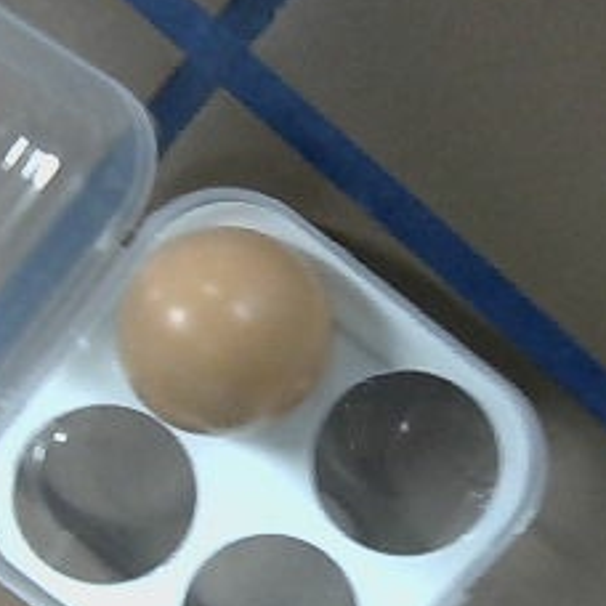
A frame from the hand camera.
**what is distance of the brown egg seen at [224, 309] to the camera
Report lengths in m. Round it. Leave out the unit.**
0.23

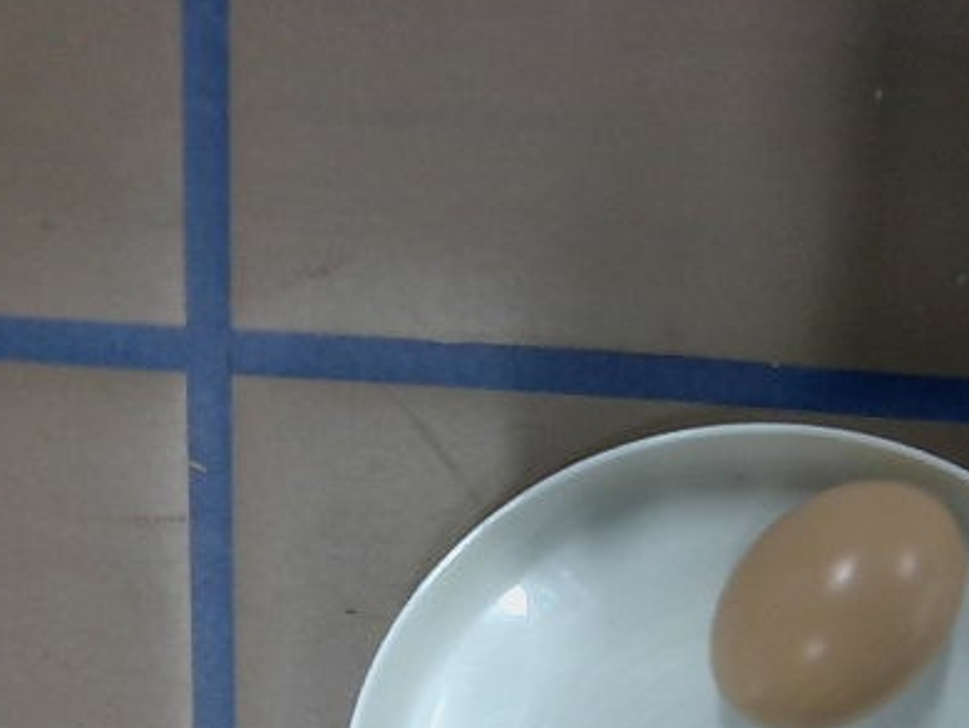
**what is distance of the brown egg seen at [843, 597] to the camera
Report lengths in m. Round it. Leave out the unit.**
0.23

